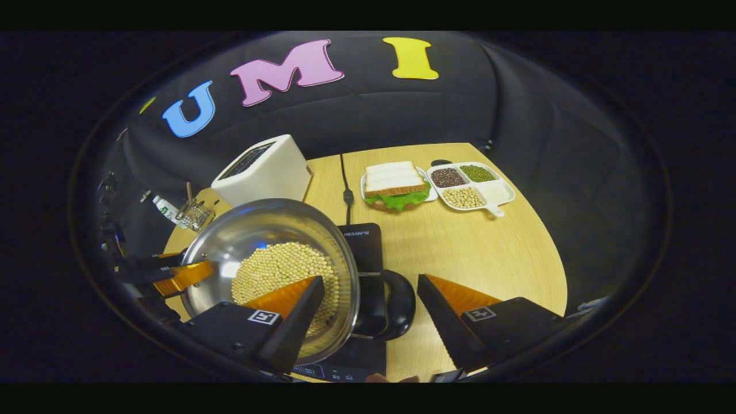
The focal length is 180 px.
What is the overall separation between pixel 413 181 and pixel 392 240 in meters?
0.11

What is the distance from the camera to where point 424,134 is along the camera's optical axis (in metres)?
0.53

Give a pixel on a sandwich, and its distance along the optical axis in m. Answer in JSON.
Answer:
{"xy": [397, 182], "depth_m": 0.277}

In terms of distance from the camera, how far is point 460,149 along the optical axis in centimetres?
41.7

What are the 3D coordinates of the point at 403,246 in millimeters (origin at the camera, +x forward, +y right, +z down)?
(246, 51, 43)

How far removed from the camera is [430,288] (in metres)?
0.11

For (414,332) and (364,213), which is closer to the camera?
(414,332)

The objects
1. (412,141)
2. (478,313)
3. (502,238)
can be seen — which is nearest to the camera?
(478,313)

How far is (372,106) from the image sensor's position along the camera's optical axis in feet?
1.41

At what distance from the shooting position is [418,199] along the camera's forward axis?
275mm

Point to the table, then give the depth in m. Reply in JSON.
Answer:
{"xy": [489, 252], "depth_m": 0.213}

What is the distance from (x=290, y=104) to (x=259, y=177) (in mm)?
398

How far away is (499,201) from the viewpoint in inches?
10.36

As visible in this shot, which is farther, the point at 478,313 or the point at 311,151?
the point at 311,151

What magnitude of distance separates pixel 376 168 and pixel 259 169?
0.21 m

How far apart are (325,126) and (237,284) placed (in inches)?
22.19

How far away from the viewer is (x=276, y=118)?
0.42 m

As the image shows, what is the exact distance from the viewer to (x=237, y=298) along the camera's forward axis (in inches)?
5.99

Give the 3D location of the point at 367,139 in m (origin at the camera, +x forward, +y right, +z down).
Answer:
(0.554, -0.003, -0.327)
